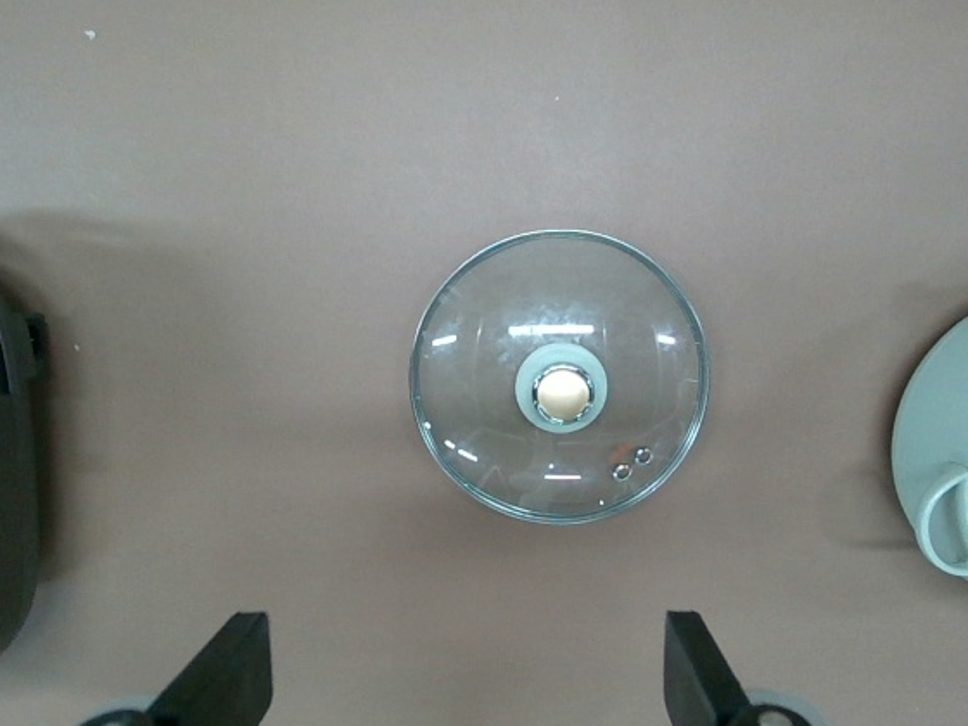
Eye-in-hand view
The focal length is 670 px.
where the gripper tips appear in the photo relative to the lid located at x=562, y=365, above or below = below
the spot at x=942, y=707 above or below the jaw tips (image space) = below
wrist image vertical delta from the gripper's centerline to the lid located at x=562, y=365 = up by 3.8 cm
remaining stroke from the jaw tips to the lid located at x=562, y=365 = 35.4 cm
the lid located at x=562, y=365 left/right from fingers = right by 4.8 cm
